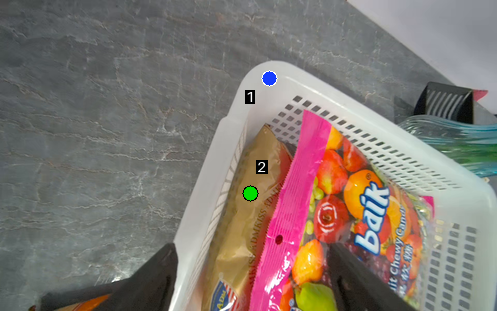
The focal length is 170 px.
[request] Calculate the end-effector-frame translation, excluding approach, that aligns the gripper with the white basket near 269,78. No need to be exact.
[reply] 1 inch to the right and 3 inches up
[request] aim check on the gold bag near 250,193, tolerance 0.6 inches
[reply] No
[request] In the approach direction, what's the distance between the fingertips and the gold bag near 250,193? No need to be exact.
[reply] Approximately 3 inches
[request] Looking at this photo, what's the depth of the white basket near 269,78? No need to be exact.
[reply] Approximately 5 inches
